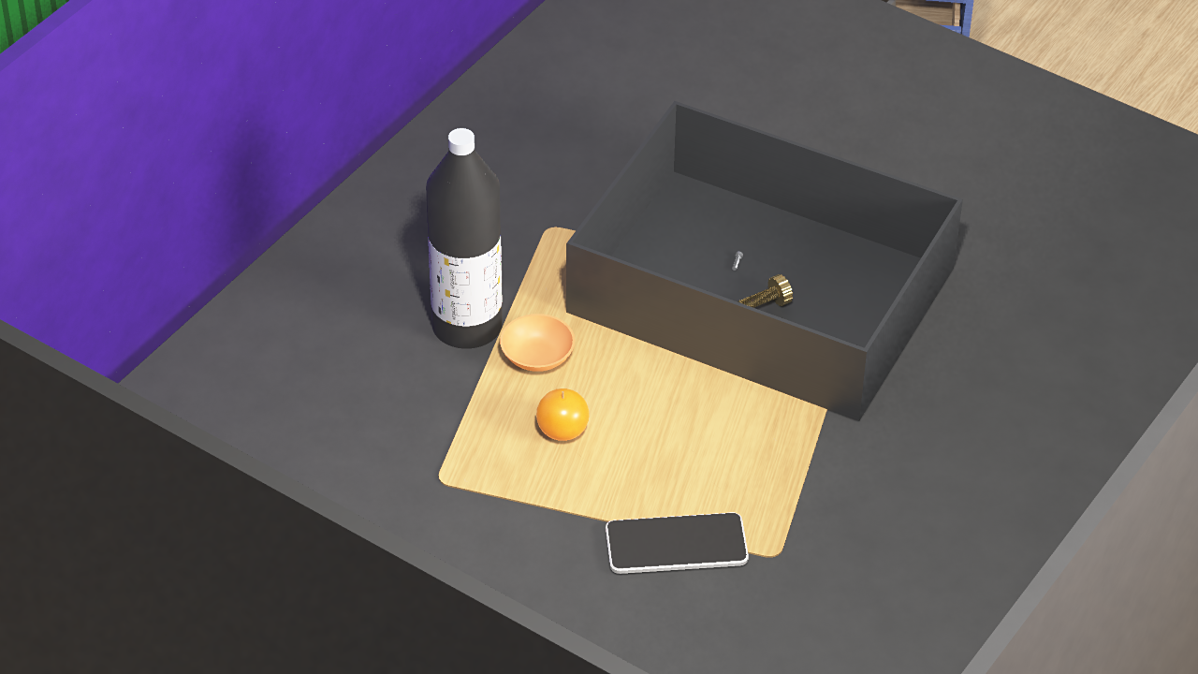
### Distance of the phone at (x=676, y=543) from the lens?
3.41 m.

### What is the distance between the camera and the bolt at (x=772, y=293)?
3.68 m.

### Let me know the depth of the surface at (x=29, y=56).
3.21 m.

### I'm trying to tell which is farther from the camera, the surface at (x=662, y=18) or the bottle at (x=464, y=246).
The surface at (x=662, y=18).

